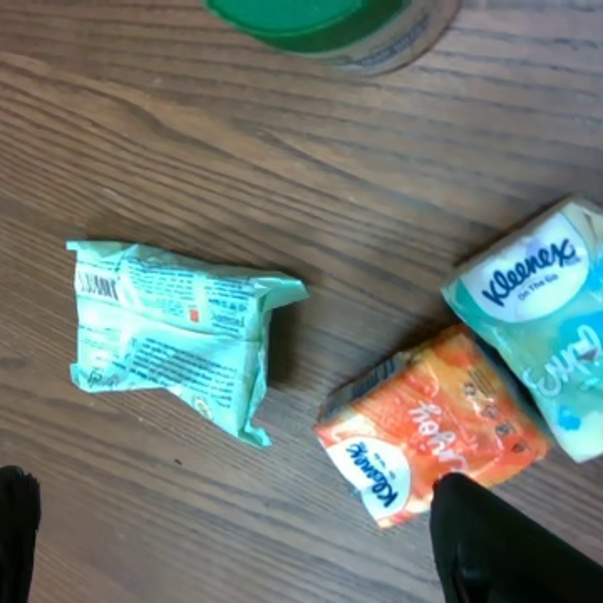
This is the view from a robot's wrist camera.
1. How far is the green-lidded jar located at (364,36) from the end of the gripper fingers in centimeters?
11.3
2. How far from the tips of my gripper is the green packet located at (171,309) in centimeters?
14.9
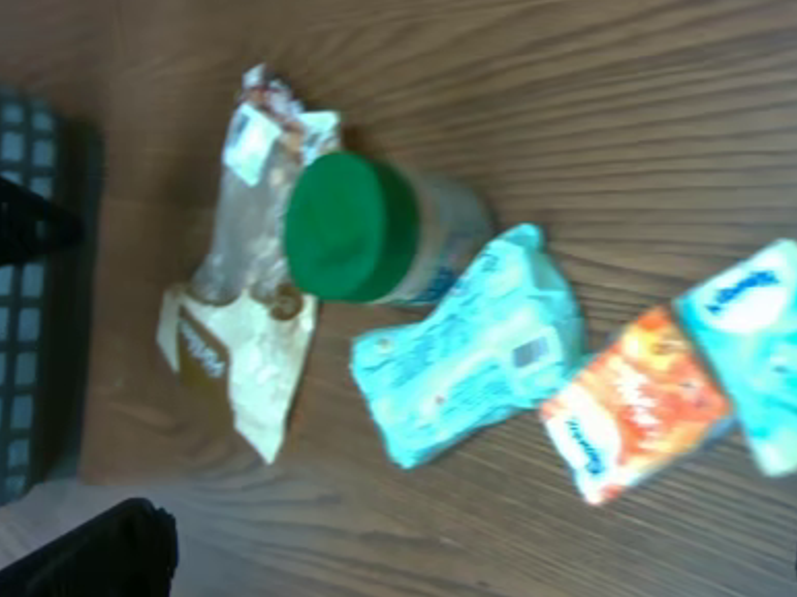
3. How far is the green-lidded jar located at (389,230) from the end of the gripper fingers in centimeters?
19.7
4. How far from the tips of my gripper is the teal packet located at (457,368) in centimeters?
22.8
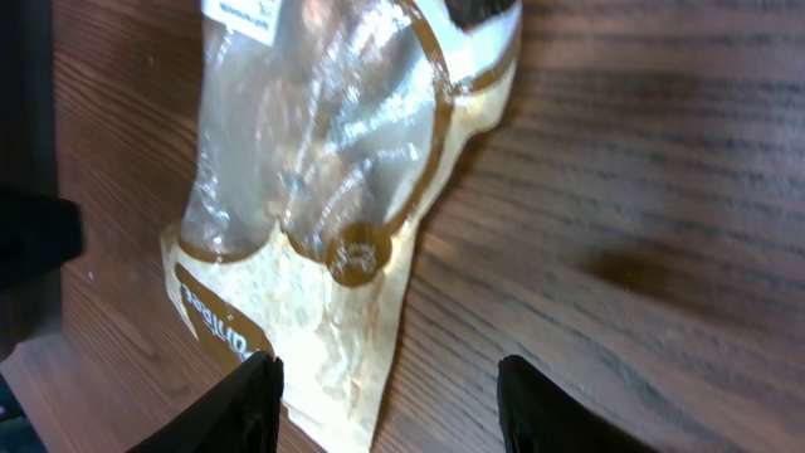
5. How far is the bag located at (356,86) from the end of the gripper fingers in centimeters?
8.3
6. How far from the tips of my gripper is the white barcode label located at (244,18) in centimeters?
12.4
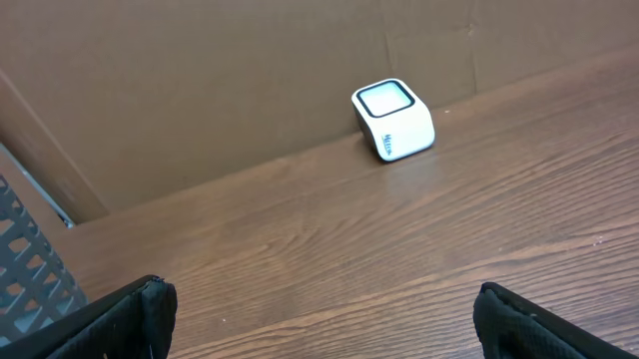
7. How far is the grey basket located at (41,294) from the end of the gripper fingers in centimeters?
30.7
